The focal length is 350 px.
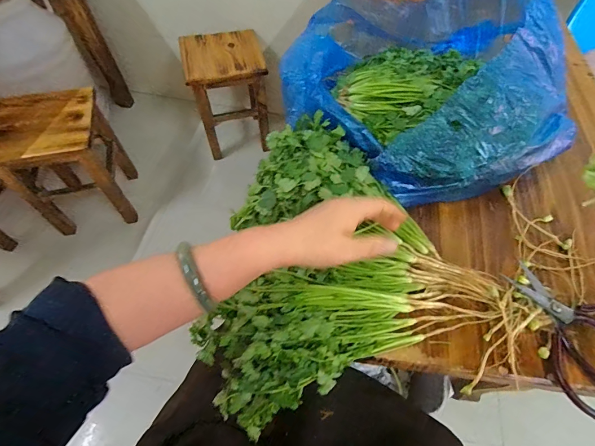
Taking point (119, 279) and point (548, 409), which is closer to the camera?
point (119, 279)

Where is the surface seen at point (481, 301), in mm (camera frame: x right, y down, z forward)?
(228, 96, 420)

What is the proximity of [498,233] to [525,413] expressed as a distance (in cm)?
83.3

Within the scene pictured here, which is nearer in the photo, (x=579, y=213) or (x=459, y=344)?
(x=459, y=344)

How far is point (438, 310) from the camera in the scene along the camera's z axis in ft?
1.324

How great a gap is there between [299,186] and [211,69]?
937mm

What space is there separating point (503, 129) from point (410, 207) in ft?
0.534

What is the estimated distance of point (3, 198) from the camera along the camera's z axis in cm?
119.8

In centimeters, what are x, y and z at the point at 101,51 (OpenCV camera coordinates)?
(-83.8, -74.2, 151.8)

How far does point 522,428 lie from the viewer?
3.244 ft

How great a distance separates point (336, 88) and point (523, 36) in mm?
278

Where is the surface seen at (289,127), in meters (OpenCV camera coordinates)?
(-0.011, -0.154, 0.551)

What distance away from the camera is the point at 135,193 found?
1.555m

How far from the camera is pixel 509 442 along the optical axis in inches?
39.47

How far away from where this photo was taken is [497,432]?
1.036 metres

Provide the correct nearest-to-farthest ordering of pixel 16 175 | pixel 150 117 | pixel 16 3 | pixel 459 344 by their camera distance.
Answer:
pixel 459 344
pixel 16 175
pixel 16 3
pixel 150 117

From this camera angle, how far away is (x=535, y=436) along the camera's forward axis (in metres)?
0.957

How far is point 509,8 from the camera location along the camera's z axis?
0.568 meters

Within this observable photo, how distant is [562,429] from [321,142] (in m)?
1.036

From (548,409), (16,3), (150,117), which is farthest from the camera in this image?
(150,117)

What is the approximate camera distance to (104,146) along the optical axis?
3.765 feet

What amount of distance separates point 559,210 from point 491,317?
227mm

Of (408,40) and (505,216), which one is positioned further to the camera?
(408,40)
